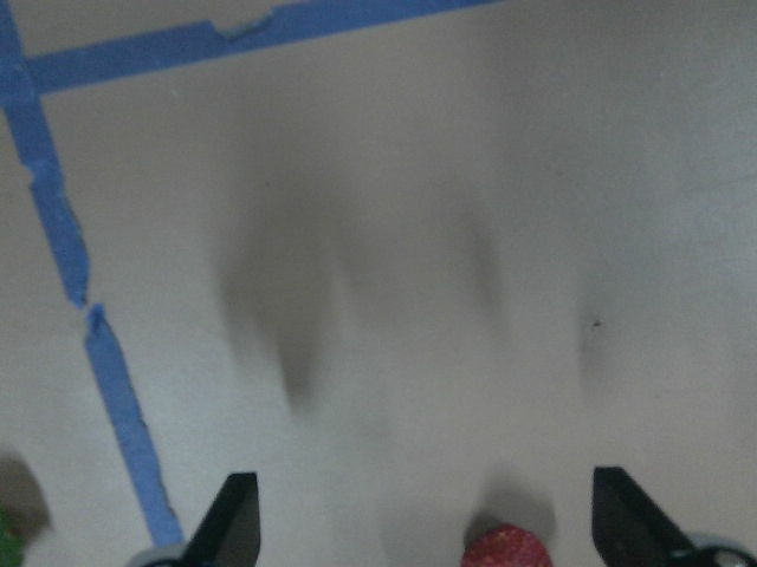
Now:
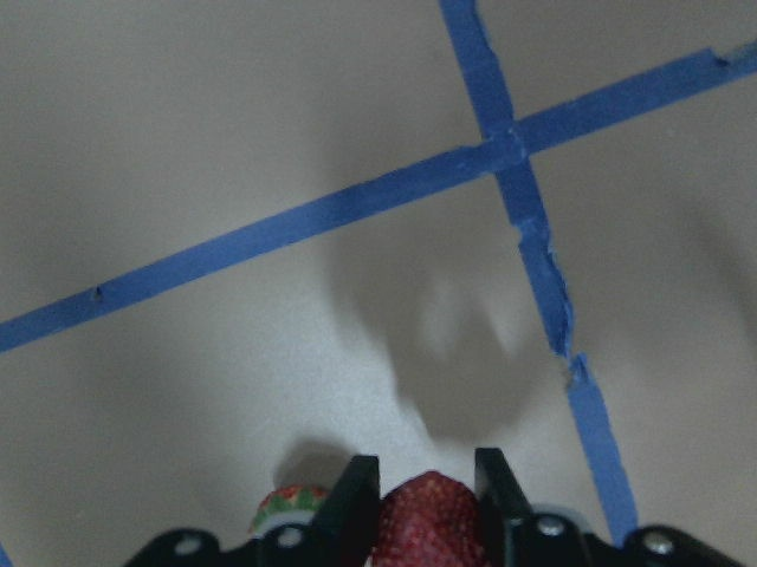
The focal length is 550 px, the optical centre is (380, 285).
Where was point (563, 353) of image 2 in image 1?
[79, 301]
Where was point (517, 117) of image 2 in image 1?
[25, 54]
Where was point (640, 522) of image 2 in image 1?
[164, 478]
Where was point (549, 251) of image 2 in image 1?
[62, 195]
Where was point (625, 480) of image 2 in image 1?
[147, 435]
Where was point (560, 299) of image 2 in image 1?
[75, 247]
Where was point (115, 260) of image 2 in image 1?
out of view
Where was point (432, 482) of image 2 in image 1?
out of view
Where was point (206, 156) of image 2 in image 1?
out of view
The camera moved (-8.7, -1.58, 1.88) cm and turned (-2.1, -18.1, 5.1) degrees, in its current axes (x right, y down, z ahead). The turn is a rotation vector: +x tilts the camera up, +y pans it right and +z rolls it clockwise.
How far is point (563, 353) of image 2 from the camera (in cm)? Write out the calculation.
In image 1: (79, 301)
Lens distortion: small
With the camera's turn undone = (79, 301) rotated by (2.1, 18.1, -5.1) degrees = (279, 297)
Disparity in x = 279 - 563 = -284 px
Pixels from centre = 279 - 380 = -101 px
Depth = (focal length * move right - pixels from centre * move ahead) / disparity = (550 * (-8.7) - (-101) * 1.88) / (-284) = (-4785 - (-189.88)) / (-284) = -4595.12 / (-284) = 16.2 cm
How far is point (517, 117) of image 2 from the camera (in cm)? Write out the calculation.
In image 1: (25, 54)
Lens distortion: small
With the camera's turn undone = (25, 54) rotated by (2.1, 18.1, -5.1) degrees = (215, 85)
Disparity in x = 215 - 517 = -302 px
Pixels from centre = 215 - 380 = -165 px
Depth = (focal length * move right - pixels from centre * move ahead) / disparity = (550 * (-8.7) - (-165) * 1.88) / (-302) = (-4785 - (-310.2)) / (-302) = -4474.8 / (-302) = 14.8 cm
